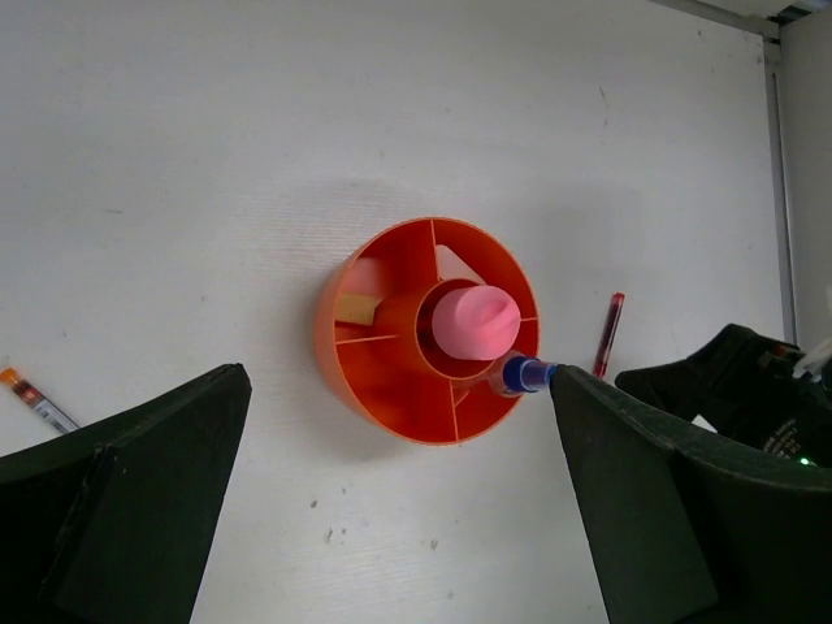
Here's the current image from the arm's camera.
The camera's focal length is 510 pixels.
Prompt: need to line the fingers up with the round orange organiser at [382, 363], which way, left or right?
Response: My answer: left.

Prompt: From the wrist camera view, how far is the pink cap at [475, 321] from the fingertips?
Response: Something like 128 millimeters.

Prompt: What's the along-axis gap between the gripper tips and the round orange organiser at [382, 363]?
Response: Something like 126 millimeters.

